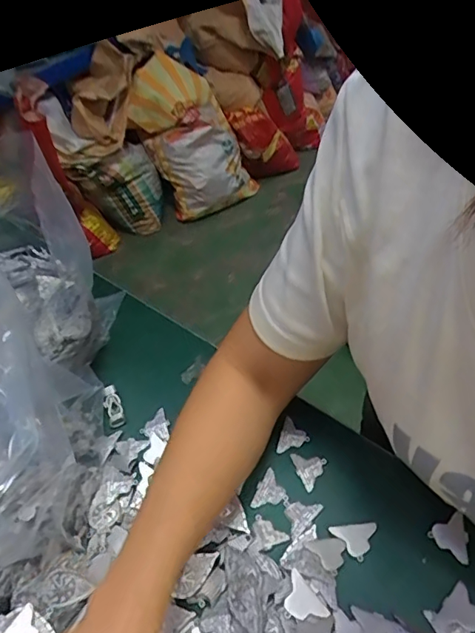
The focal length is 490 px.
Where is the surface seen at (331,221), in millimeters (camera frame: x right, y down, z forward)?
(56, -57, 296)

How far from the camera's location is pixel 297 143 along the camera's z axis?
2.04 m

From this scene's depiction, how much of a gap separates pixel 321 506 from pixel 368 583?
0.209ft

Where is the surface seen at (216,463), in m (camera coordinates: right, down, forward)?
(-0.015, 0.106, 0.356)

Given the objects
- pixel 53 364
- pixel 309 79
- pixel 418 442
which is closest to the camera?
pixel 418 442

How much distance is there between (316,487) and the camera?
418 mm

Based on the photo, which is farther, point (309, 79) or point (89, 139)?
point (309, 79)

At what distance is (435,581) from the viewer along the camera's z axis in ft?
1.18

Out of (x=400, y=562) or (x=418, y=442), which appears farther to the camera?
(x=400, y=562)

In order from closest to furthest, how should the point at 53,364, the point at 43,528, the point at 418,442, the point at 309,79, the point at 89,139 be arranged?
the point at 418,442, the point at 43,528, the point at 53,364, the point at 89,139, the point at 309,79

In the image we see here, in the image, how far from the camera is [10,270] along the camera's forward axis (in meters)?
0.50

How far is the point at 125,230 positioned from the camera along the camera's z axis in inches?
77.32

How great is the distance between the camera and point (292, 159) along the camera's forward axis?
1967 mm

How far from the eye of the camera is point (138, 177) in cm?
185.4

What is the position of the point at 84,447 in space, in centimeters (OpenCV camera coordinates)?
(-14.1, 12.1, 45.6)

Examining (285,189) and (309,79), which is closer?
(285,189)

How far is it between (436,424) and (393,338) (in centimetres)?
5.3

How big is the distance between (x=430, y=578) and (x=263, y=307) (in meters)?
0.23

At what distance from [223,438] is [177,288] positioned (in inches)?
53.50

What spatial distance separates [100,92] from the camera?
182.2 centimetres

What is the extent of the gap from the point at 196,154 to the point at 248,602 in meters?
1.69

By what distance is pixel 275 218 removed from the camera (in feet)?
5.84

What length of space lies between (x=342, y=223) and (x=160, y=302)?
1.40 meters
